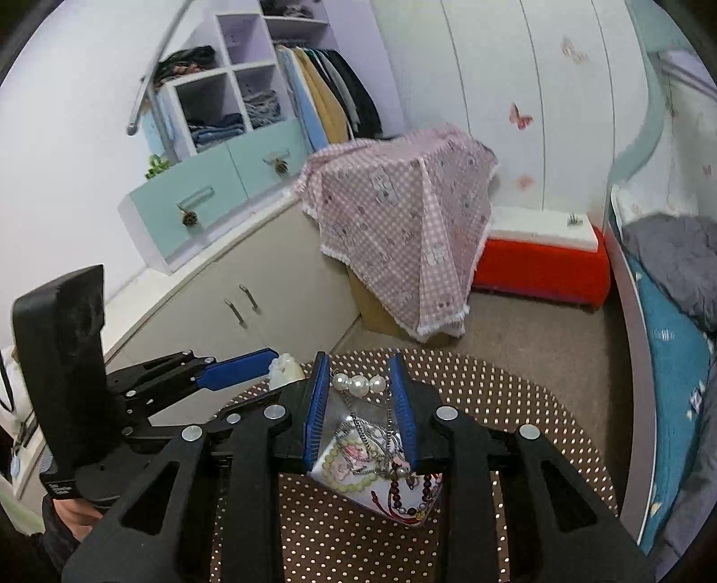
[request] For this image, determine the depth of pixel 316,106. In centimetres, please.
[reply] 95.1 centimetres
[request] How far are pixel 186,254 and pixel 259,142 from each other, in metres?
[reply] 0.473 metres
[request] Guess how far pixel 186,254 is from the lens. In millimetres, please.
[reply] 744 millimetres
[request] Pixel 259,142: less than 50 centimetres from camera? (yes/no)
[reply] no
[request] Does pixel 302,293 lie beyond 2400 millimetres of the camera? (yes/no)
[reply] no
